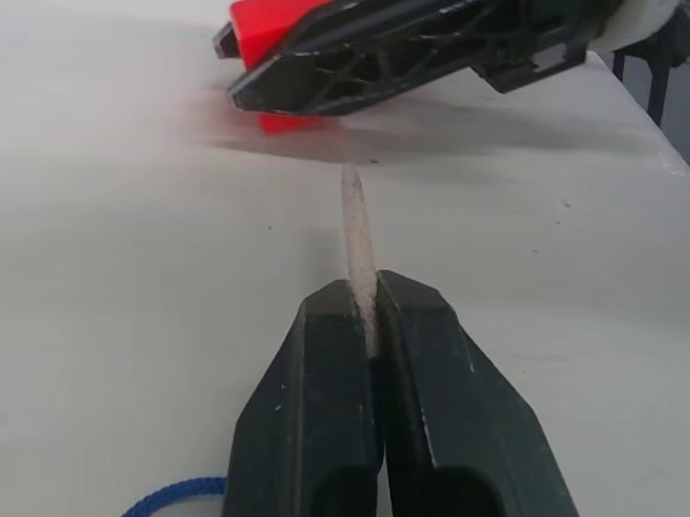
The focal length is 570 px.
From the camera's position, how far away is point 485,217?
14.4cm

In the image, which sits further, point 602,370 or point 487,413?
point 602,370

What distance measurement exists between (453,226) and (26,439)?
10.1 centimetres

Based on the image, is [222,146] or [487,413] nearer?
[487,413]

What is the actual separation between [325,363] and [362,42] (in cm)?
8.7

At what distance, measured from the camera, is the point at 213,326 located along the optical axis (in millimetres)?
114

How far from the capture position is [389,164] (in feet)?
0.508

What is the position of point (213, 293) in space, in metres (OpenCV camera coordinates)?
(-0.028, 0.007, 0.120)

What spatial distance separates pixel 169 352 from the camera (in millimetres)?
109

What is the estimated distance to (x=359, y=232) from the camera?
0.110m

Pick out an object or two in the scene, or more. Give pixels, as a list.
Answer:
- lace (145, 506)

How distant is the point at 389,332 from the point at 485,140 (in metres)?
0.107

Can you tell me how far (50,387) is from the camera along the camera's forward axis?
4.00 inches

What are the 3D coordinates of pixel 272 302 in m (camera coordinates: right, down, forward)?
(-0.015, 0.009, 0.120)

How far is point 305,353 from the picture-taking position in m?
0.071

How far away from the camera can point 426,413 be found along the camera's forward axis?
64mm

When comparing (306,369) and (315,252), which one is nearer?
(306,369)

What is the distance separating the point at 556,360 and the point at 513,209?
0.154 ft
